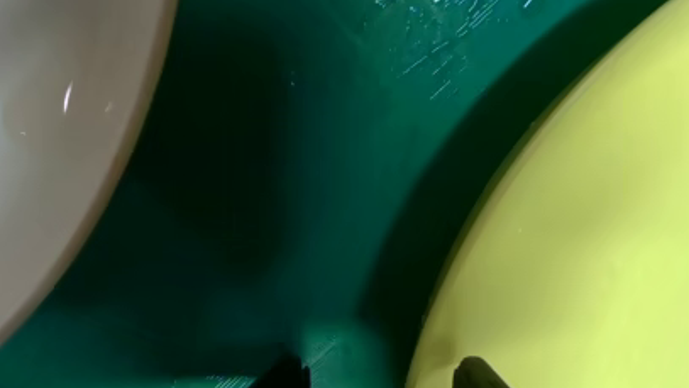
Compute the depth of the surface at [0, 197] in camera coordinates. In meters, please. 0.084
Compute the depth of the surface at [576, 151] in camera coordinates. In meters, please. 0.094
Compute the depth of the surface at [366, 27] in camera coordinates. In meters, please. 0.090
